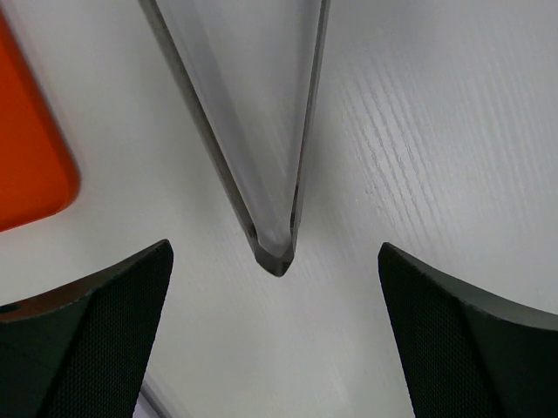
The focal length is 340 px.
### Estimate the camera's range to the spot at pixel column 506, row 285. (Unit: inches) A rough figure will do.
9 in

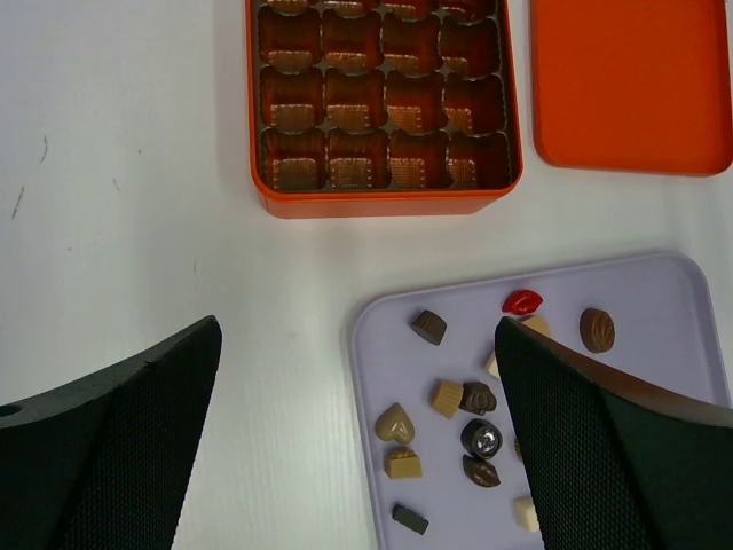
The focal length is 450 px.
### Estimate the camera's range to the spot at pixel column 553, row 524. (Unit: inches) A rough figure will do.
4 in

